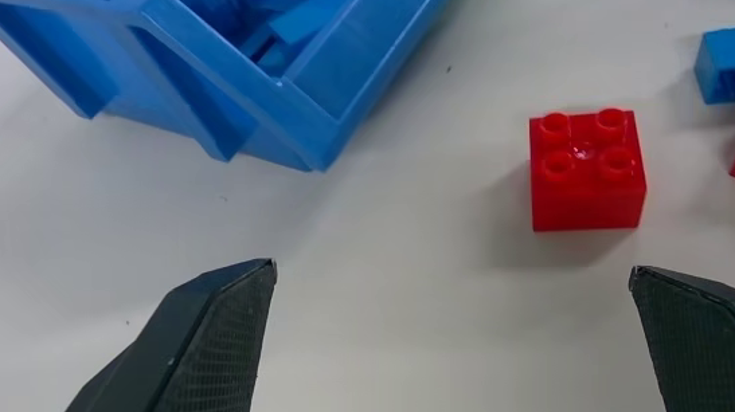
Would you be wrong to say the red block at x=587, y=179 is in neither the centre nor the left of the picture?
No
Using clock directions with 12 straight ahead, is the red block at x=587, y=179 nearer 3 o'clock or 9 o'clock for someone in front of the camera facing it?
9 o'clock
